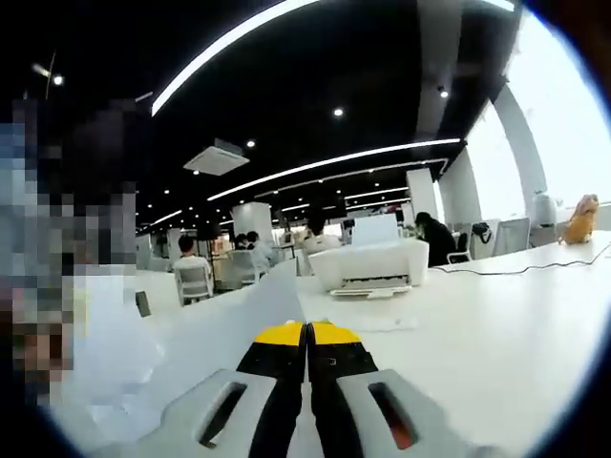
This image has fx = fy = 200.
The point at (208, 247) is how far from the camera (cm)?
From where the picture was taken, the point at (208, 247) is about 460.9 cm away.
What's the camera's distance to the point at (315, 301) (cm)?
The estimated depth of the point at (315, 301) from the camera is 62.7 cm.
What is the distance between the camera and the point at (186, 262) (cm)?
The estimated depth of the point at (186, 262) from the camera is 219.7 cm.
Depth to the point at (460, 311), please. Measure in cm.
The range from the camera to the point at (460, 311) is 32.4 cm.
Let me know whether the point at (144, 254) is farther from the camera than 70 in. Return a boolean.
True
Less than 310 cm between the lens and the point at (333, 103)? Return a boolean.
True
